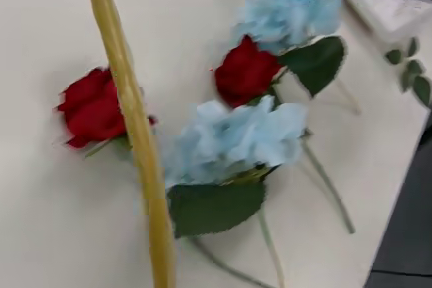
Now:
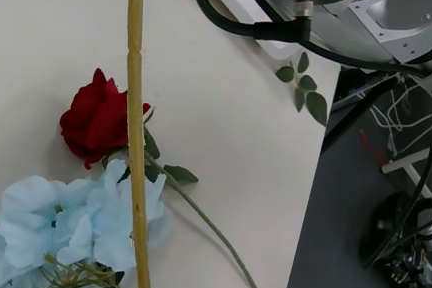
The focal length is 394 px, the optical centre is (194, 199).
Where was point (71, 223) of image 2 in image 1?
[238, 133]
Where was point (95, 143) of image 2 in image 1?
[243, 90]
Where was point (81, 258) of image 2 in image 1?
[243, 158]
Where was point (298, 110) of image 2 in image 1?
[402, 92]
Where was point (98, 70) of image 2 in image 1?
[245, 36]
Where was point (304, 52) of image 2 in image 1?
[414, 37]
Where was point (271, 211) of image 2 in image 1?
[371, 174]
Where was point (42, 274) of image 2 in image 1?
[212, 169]
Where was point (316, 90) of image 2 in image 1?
[422, 74]
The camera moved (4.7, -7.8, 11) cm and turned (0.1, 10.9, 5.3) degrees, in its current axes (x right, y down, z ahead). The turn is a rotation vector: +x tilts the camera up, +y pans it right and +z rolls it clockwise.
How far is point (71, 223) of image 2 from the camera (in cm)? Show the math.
Same point in image 1: (238, 133)
Lens distortion: small
Without the rotation = (238, 133) rotated by (-0.1, -10.9, -5.3) degrees = (157, 134)
Parallax in y = 134 - 223 = -89 px
Pixels from centre = 134 - 199 = -65 px
Depth = (focal length * move down - pixels from centre * move ahead) / parallax = (394 * (-7.8) - (-65) * 11) / (-89) = (-3073.2 - (-715)) / (-89) = -2358.2 / (-89) = 26.5 cm
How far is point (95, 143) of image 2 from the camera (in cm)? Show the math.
Same point in image 1: (243, 90)
Lens distortion: small
Without the rotation = (243, 90) rotated by (-0.1, -10.9, -5.3) degrees = (158, 90)
Parallax in x = 158 - 95 = 63 px
Pixels from centre = 158 - 194 = -36 px
Depth = (focal length * move right - pixels from centre * move ahead) / parallax = (394 * 4.7 - (-36) * 11) / 63 = (1851.8 - (-396)) / 63 = 2247.8 / 63 = 35.7 cm
